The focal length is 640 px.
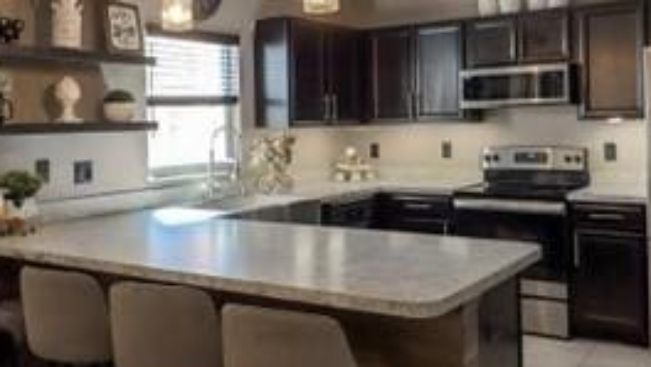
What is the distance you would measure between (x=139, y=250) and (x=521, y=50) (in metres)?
2.81

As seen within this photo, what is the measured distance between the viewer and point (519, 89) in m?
4.29

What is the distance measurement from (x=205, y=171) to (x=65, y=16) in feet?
4.62

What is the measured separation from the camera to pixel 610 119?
160 inches

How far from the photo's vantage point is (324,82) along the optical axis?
5.01 metres

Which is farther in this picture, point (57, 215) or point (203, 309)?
point (57, 215)

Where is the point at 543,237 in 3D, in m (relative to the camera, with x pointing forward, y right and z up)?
(3.92, 1.38, -0.35)

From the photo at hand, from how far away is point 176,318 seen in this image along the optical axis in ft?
7.10

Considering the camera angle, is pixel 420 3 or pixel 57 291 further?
pixel 420 3

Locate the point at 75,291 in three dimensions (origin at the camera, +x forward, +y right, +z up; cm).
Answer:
(250, -78, -35)

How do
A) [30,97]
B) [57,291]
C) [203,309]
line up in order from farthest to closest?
[30,97] → [57,291] → [203,309]

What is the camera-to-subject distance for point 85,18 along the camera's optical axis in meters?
3.96

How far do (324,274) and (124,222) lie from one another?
1.79m

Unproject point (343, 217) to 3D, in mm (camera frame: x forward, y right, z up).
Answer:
(4689, 176, -232)

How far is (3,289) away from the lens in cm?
361

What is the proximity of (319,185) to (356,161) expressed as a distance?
1.82ft

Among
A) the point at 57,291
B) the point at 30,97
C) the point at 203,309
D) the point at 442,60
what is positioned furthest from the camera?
the point at 442,60

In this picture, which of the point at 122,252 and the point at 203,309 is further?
the point at 122,252

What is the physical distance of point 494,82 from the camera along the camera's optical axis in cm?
443

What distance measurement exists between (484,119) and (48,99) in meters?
2.78

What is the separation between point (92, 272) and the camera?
2.86 metres

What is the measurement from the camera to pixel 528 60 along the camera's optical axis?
4.26 meters

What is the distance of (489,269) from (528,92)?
8.51 ft
